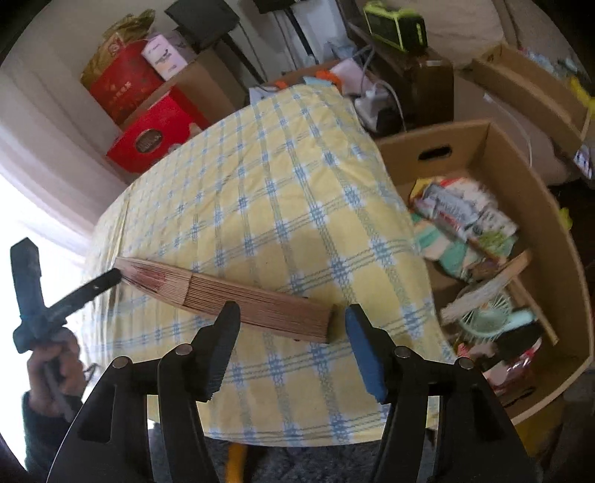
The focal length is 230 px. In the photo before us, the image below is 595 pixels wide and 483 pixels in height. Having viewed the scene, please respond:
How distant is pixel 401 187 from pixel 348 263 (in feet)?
0.95

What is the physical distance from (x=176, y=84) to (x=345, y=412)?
79.7cm

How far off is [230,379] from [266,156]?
199 mm

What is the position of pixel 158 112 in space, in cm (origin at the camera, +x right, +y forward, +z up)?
(-37.9, 48.7, 38.1)

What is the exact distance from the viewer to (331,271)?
139mm

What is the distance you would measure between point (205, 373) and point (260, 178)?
17.5cm

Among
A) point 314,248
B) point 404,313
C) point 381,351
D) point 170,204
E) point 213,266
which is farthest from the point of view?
point 170,204

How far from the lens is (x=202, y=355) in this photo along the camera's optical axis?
0.236 feet

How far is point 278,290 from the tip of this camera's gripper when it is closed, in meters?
0.02

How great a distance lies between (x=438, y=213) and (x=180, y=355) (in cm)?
33.7

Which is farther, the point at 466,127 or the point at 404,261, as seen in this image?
the point at 466,127

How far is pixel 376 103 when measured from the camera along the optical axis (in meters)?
0.42

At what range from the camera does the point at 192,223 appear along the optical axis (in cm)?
21.9

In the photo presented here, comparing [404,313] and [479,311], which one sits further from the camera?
[479,311]

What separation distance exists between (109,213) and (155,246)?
0.978 feet

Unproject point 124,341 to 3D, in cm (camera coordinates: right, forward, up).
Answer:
(-19.0, 19.3, -10.8)

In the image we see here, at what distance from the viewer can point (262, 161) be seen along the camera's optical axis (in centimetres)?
21.4

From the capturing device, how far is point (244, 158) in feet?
0.76

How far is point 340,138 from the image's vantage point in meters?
0.19

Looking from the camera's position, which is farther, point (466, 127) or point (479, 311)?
point (466, 127)

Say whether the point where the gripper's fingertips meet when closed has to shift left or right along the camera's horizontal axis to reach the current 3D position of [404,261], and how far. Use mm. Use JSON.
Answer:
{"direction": "right", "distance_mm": 67}

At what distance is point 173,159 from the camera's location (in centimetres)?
32.3

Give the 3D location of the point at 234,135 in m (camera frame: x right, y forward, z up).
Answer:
(-0.074, 0.265, 0.143)

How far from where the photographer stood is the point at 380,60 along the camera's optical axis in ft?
1.21

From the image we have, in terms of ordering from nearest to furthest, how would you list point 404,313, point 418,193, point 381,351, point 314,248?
point 381,351, point 404,313, point 314,248, point 418,193

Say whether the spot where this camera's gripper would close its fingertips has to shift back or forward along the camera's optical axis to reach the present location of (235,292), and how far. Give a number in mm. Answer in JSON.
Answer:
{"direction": "forward", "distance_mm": 21}

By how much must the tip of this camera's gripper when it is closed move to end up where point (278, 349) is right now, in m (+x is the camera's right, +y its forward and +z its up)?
(-0.009, 0.001, -0.026)
